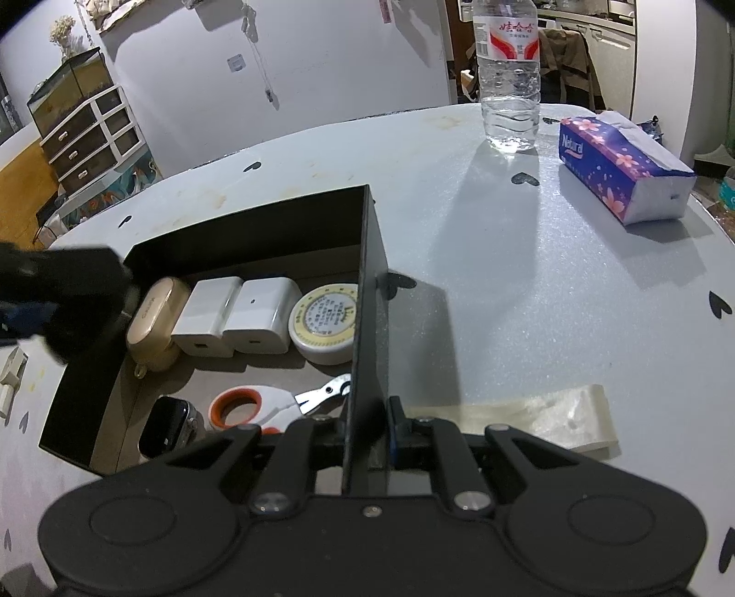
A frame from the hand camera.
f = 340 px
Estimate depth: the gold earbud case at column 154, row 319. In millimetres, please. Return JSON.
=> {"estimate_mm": 201}
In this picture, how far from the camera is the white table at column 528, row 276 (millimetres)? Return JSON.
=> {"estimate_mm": 211}
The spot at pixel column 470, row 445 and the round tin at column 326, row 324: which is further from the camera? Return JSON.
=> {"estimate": "round tin at column 326, row 324"}
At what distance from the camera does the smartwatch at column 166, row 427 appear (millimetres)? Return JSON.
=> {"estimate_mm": 174}
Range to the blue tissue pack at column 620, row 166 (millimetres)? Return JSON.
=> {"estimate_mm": 196}
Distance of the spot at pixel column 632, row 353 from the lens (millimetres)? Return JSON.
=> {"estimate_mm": 159}
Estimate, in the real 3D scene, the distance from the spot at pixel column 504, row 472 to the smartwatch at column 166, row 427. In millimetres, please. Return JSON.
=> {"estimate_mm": 191}
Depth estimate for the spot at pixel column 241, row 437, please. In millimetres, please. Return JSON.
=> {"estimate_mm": 78}
